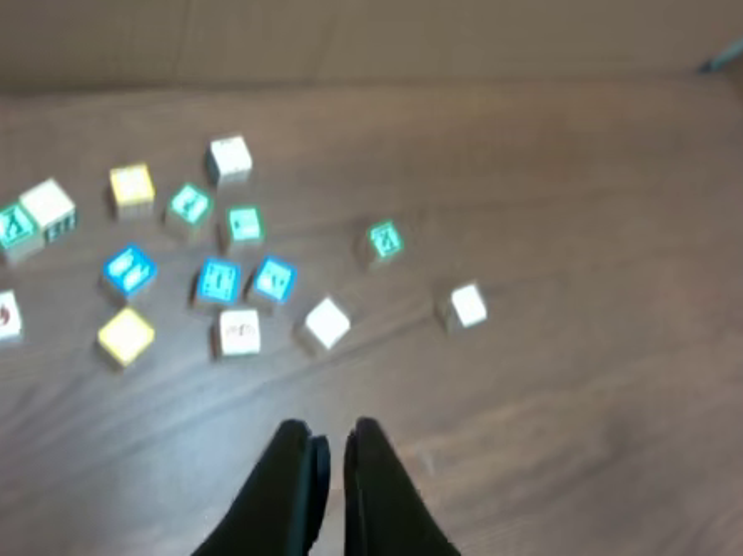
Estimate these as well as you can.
Query: Which answer, right or left, is the mistaken side of the gripper where the pale patterned cube at <44, 199> sits in the camera view?
Result: right
Query: To bring the pale patterned cube at <44, 199> and the gripper together by moving only the gripper, which way should it go in the camera view: left or right?
Result: left
